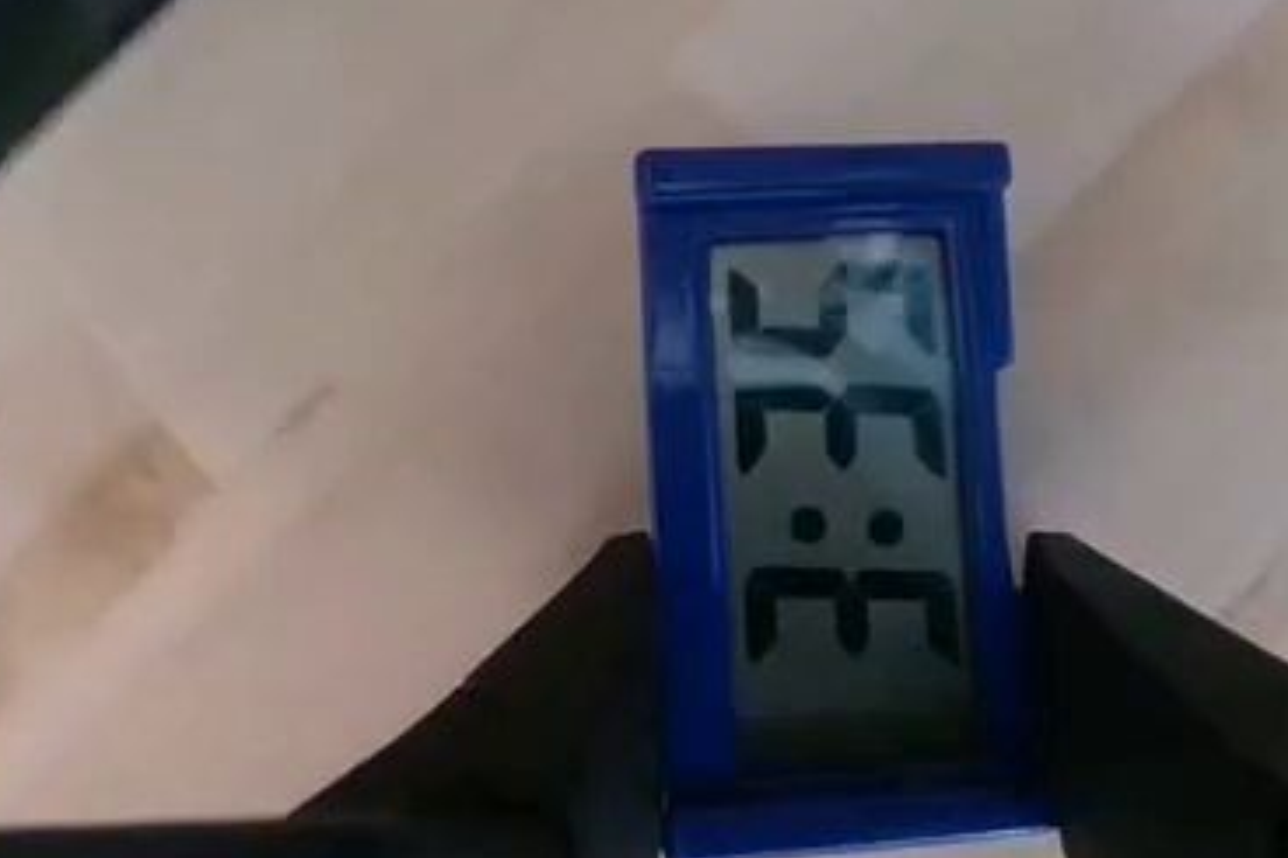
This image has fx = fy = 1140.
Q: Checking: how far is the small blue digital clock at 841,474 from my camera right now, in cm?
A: Roughly 10.1 centimeters.
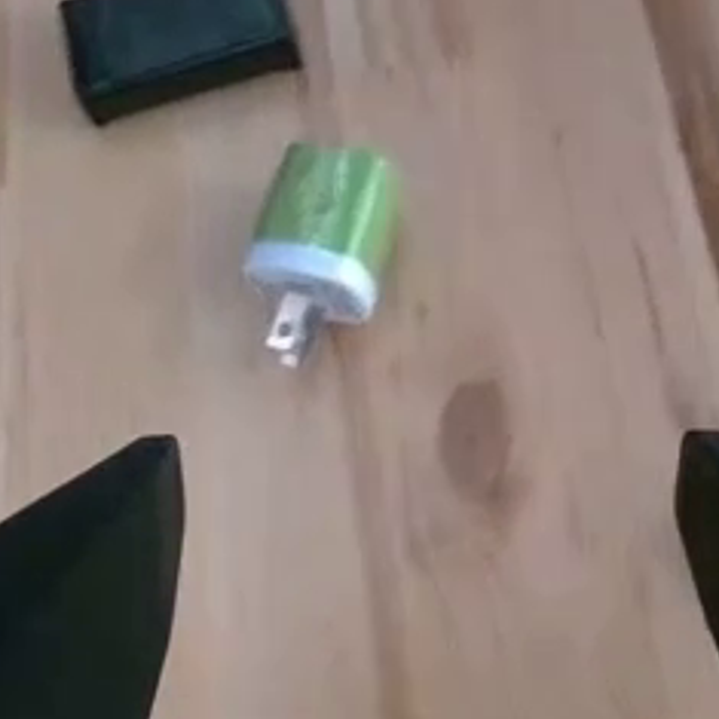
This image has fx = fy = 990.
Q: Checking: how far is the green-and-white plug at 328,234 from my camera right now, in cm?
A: Roughly 22.9 centimeters.
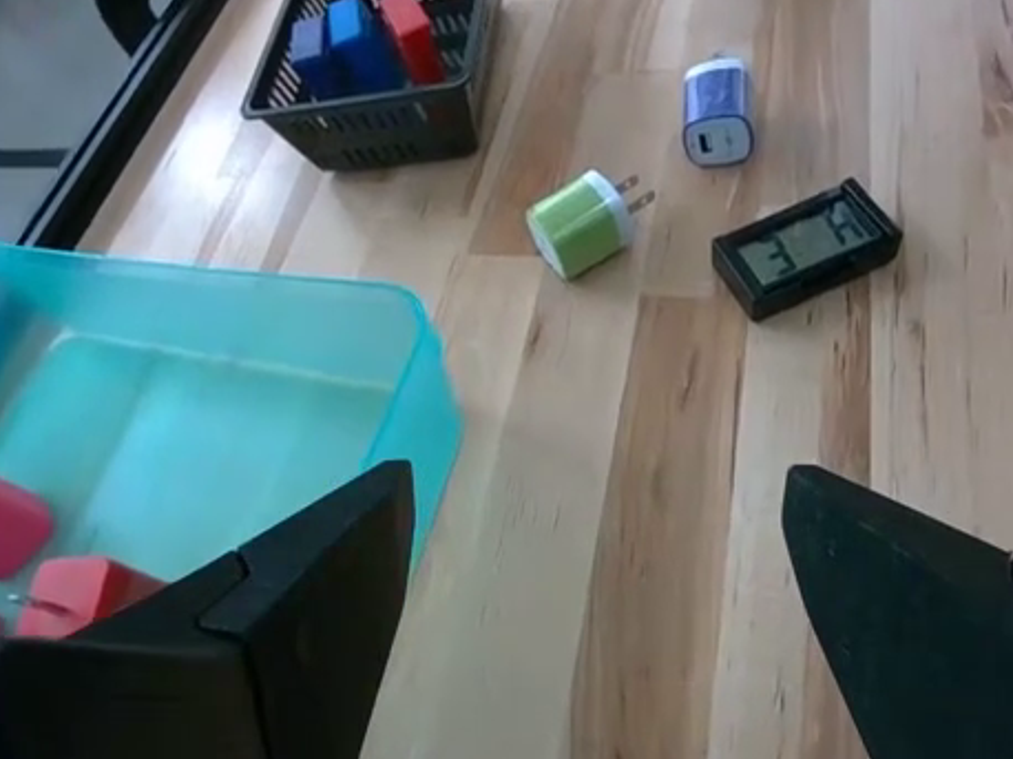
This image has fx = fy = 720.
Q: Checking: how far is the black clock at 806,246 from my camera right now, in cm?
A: Roughly 27.6 centimeters.
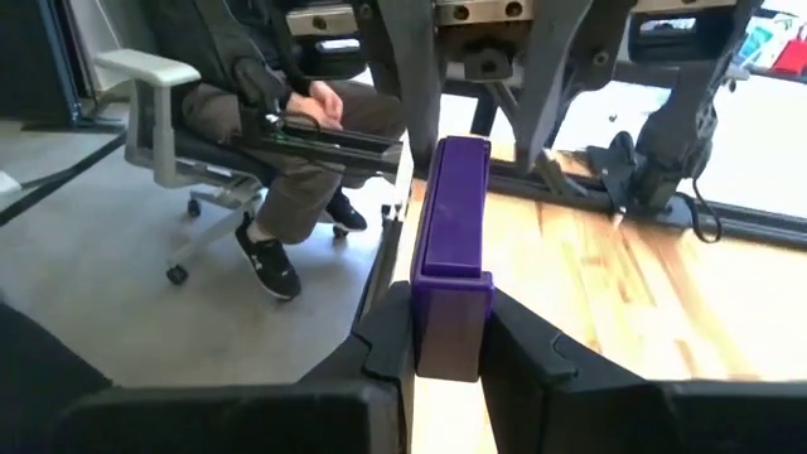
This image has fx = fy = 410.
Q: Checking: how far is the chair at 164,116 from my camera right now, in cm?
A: Roughly 101.8 centimeters.
